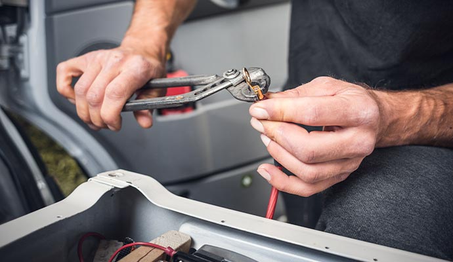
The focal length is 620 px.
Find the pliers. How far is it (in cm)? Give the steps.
Position in the image: (211, 86)
Edges: (124, 105), (270, 79)
Size in the image = sqrt((270 - 124)^2 + (105 - 79)^2) = 148 px
Actual size: about 14.3 cm
Distance from the camera = focal length * actual size / size in the image = 620 * 14.3 / 148 = 59.9 cm
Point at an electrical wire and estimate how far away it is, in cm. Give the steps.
Position in the image: (273, 197)
Edges: (269, 219), (278, 163)
Size in the image = sqrt((278 - 269)^2 + (219 - 163)^2) = 57 px
Actual size: about 5.5 cm
Distance from the camera = focal length * actual size / size in the image = 620 * 5.5 / 57 = 59.8 cm
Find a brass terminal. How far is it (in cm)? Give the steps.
Position in the image: (253, 87)
Edges: (242, 69), (262, 99)
Size in the image = sqrt((262 - 242)^2 + (99 - 69)^2) = 36 px
Actual size: about 3.4 cm
Distance from the camera = focal length * actual size / size in the image = 620 * 3.4 / 36 = 58.6 cm
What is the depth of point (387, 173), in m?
0.63
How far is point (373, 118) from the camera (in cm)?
55.1
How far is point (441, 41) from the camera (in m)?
0.73
